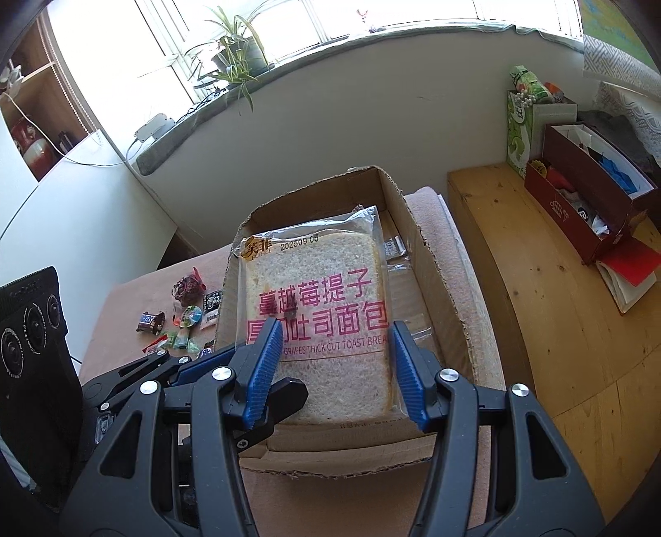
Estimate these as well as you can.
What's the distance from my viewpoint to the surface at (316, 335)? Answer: ~0.113 m.
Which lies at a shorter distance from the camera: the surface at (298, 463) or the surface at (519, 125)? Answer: The surface at (298, 463).
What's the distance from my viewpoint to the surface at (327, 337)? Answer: ~0.112 m.
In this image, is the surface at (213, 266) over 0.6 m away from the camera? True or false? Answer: False.
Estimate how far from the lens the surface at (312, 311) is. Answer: ~0.117 m.
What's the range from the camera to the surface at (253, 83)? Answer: ~0.491 m.
